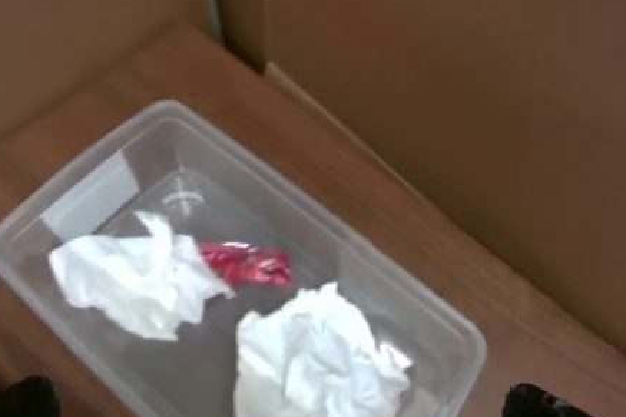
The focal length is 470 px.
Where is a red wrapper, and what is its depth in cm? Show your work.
Pixel: (248, 262)
Opposite edges: (208, 265), (290, 265)
Span in the image = 290 - 208 = 82 px
Actual span ~ 7.1 cm
Depth = focal length * actual span / span in the image = 470 * 7.1 / 82 = 40.7 cm
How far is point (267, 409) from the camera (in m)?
0.360
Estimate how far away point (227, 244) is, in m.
0.420
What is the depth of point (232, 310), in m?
0.413
